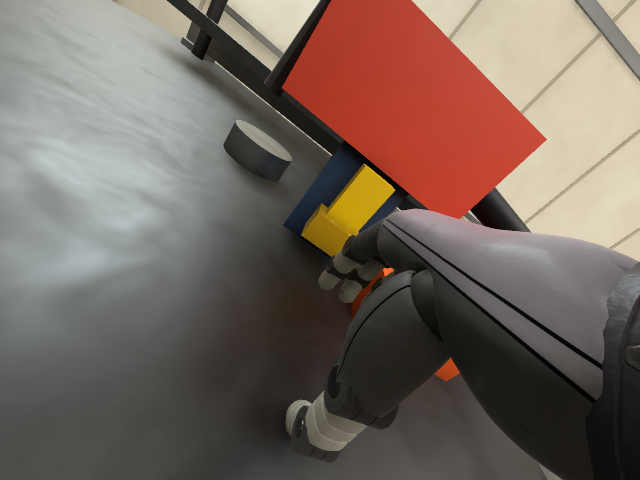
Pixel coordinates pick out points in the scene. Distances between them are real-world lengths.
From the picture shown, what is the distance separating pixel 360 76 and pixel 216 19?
89.5 centimetres

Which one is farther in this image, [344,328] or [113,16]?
[113,16]

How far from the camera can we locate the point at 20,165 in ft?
0.473

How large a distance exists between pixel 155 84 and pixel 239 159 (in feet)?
0.636

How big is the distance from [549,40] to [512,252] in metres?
2.355

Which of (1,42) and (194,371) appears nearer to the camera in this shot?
(194,371)

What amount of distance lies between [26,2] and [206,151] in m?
0.295

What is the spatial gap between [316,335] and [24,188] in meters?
0.198

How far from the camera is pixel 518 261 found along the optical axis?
52 mm

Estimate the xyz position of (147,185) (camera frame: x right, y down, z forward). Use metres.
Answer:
(-0.140, -0.044, 0.200)

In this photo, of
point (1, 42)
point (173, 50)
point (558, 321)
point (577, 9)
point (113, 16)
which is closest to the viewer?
point (558, 321)

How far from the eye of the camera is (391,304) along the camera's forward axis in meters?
0.074

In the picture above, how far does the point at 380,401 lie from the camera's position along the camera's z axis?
79 mm

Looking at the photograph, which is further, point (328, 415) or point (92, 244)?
point (92, 244)

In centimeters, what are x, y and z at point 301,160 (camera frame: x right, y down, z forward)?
(-4.9, -20.9, 64.9)

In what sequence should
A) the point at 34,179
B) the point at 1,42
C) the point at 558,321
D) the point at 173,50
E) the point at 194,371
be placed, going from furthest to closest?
the point at 173,50 → the point at 1,42 → the point at 34,179 → the point at 194,371 → the point at 558,321

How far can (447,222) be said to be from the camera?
0.281 feet

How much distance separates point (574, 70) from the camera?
156.9cm

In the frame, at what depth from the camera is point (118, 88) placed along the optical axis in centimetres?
29.7

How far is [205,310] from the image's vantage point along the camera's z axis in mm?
149

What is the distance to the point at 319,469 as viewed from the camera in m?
0.123

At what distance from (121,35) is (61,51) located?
0.278 metres

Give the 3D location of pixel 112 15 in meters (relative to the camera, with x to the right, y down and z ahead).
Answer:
(-0.455, -0.492, 0.541)
